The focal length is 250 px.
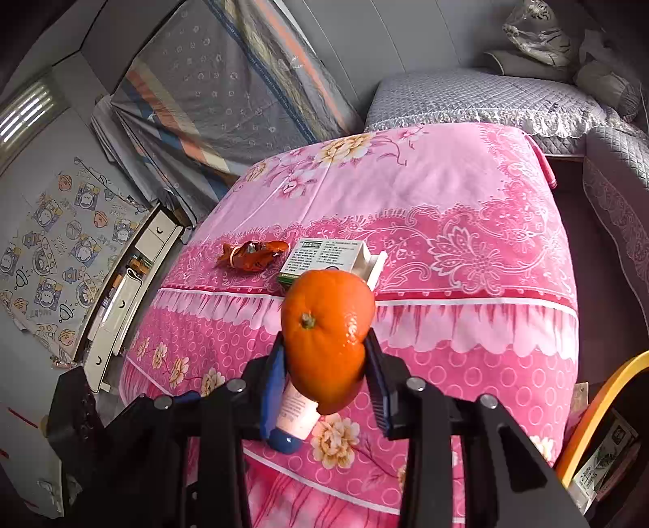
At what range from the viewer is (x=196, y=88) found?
3.541 ft

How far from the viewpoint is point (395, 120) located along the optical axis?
0.750 m

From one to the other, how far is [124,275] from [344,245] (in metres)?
2.452

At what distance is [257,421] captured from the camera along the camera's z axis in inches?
2.52

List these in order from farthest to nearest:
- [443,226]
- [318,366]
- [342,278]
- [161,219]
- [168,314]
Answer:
[161,219]
[168,314]
[443,226]
[342,278]
[318,366]

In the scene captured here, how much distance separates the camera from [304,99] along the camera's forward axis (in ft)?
3.658

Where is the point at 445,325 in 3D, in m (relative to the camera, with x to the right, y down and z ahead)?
(0.103, 0.042, 0.193)

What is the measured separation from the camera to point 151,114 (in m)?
1.230

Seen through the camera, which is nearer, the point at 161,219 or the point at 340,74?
the point at 340,74

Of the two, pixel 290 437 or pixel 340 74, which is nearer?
pixel 290 437

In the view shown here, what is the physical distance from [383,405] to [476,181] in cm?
31.0

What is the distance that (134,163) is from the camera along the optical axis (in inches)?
66.27

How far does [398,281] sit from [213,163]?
1791 mm

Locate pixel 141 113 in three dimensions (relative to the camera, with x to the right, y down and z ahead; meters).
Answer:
(-1.415, -1.254, 1.215)

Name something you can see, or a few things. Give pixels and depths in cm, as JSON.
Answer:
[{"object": "orange", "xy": [328, 341], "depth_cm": 9.7}]

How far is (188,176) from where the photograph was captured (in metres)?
1.720

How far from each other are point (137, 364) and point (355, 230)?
481 mm

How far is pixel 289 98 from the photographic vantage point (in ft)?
3.668
